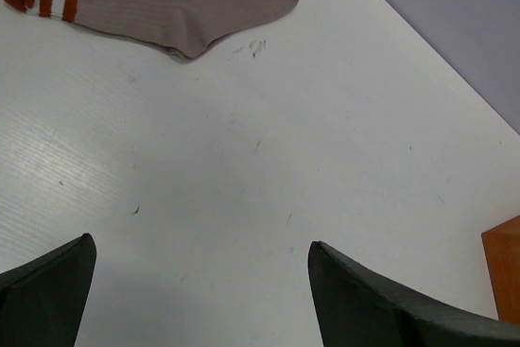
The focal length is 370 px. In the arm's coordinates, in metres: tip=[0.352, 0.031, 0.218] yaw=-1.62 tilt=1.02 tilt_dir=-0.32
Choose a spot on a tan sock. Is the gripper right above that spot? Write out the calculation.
Tan sock: at (181, 12)
Spot straight below the gripper: (120, 238)
Error right in the picture ≈ 0.046 m
Error up in the picture ≈ 0.217 m
Picture right, in the arm's axes = (cos(yaw), sin(yaw)) = (cos(-1.62), sin(-1.62)) = (-0.049, -0.999)
Picture up, in the arm's axes = (-sin(yaw), cos(yaw)) = (0.999, -0.049)
Move = error right × picture right + error up × picture up = 0.046 × (-0.049, -0.999) + 0.217 × (0.999, -0.049) = (0.215, -0.057) m
Target = tip + move = (0.352, 0.031) + (0.215, -0.057) = (0.567, -0.026) m
Distance to move = √(0.215² + (-0.057)²) = 0.222 m
Lined up (within 0.02 m)? 0.222 ≥ 0.02, so no
